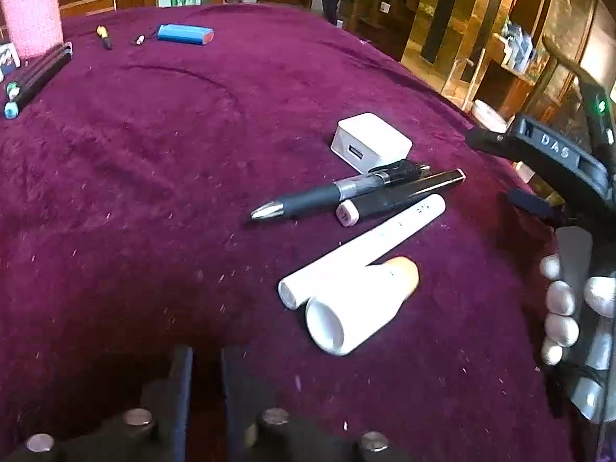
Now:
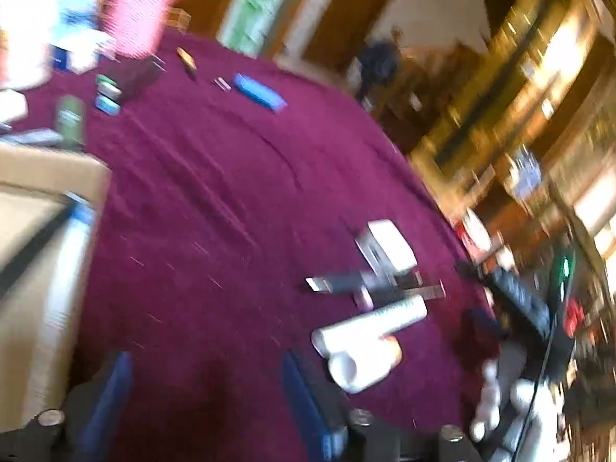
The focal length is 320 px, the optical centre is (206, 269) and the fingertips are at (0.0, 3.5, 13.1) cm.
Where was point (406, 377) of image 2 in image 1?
[438, 303]
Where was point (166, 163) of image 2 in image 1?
[69, 142]
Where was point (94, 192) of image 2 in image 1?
out of view
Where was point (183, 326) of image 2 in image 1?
[92, 320]
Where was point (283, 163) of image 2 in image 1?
[220, 93]
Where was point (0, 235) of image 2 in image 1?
out of view
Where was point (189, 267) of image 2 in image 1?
[99, 246]
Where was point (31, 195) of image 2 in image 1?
out of view
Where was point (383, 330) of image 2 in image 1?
[381, 251]
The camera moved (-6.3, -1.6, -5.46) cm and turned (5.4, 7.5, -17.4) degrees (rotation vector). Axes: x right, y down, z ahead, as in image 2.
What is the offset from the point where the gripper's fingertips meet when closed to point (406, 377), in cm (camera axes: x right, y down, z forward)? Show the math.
Same point in image 1: (438, 303)
Lens distortion: too large to triangulate
Estimated depth ≈ 21.1 cm
Right of the camera ≈ 16.2 cm
Down from the camera ≈ 8.7 cm
From the fingertips = (right, down, depth) − fingertips = (16.2, 8.7, 21.1) − (0.0, 3.5, 13.1) = (16.2, 5.2, 8.0) cm
Between the fingers? no
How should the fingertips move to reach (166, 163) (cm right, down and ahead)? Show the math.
Same point in image 1: (69, 142)
Lens distortion: too large to triangulate
Estimated depth ≈ 26.0 cm
Right of the camera ≈ -3.4 cm
Down from the camera ≈ -9.0 cm
From the fingertips = (right, down, depth) − fingertips = (-3.4, -9.0, 26.0) − (0.0, 3.5, 13.1) = (-3.4, -12.5, 12.9) cm
Between the fingers? no
